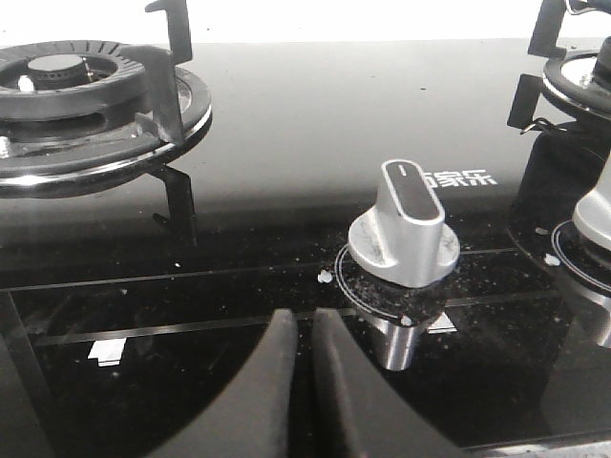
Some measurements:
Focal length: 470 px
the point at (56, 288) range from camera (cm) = 17.8
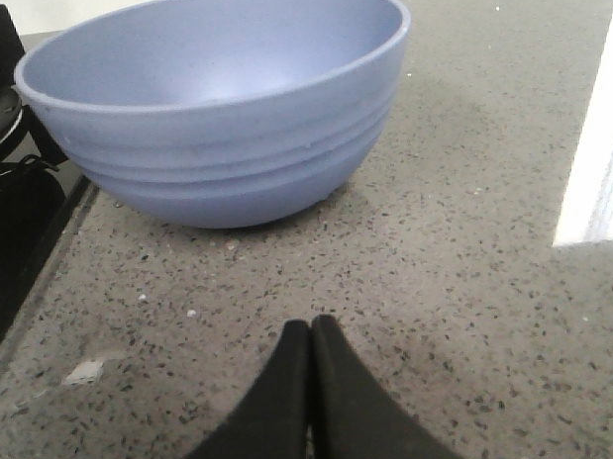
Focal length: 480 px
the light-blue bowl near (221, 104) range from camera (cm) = 13.3
